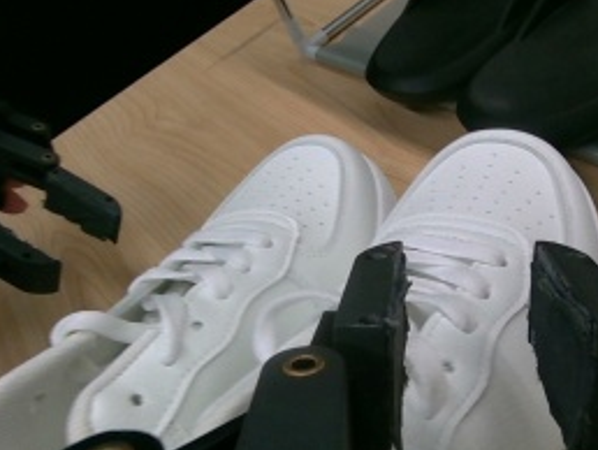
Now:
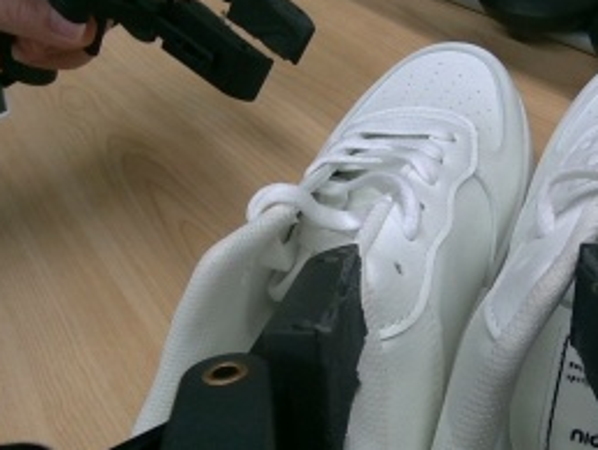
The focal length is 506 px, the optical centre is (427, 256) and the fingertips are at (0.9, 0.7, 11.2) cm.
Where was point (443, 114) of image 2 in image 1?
[274, 216]
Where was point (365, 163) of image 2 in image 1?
[180, 277]
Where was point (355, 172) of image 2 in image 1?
[181, 283]
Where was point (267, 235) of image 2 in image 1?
[57, 364]
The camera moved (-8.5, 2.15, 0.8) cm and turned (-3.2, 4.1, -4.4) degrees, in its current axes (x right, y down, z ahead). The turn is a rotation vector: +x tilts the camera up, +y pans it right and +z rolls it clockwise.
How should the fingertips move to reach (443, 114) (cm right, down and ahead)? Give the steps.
Same point in image 1: (274, 216)
Lens distortion: small
Without the rotation = (274, 216) rotated by (3.2, -4.1, 4.4) degrees = (237, 173)
Parallax in x = 237 − 443 = -206 px
Pixels from centre = 237 − 427 = -190 px
Depth = (focal length × move right − pixels from centre × move ahead) ÷ parallax = (506 × (-8.5) − (-190) × 0.8) ÷ (-206) = (-4301 − (-152)) ÷ (-206) = -4149 ÷ (-206) = 20.1 cm
Right of the camera = (x − centre x) × depth ÷ focal length = (443 − 427) × 20.1 ÷ 506 = 0.6 cm
Down from the camera = (y − centre y) × depth ÷ focal length = (114 − 256) × 20.1 ÷ 506 = -5.6 cm
From the fingertips = (right, down, depth) − fingertips = (0.6, -5.6, 20.1) − (0.9, 0.7, 11.2) = (-0.3, -6.3, 8.9) cm
Is that point where the fingertips would close? no
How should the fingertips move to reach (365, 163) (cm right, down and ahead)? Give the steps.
Same point in image 1: (180, 277)
Lens distortion: small
Without the rotation = (180, 277) rotated by (3.2, -4.1, 4.4) degrees = (134, 228)
Parallax in x = 134 − 365 = -231 px
Pixels from centre = 134 − 427 = -293 px
Depth = (focal length × move right − pixels from centre × move ahead) ÷ parallax = (506 × (-8.5) − (-293) × 0.8) ÷ (-231) = (-4301 − (-234.4)) ÷ (-231) = -4066.6 ÷ (-231) = 17.6 cm
Right of the camera = (x − centre x) × depth ÷ focal length = (365 − 427) × 17.6 ÷ 506 = -2.2 cm
Down from the camera = (y − centre y) × depth ÷ focal length = (163 − 256) × 17.6 ÷ 506 = -3.2 cm
From the fingertips = (right, down, depth) − fingertips = (-2.2, -3.2, 17.6) − (0.9, 0.7, 11.2) = (-3.1, -3.9, 6.4) cm
Is that point where the fingertips would close? no
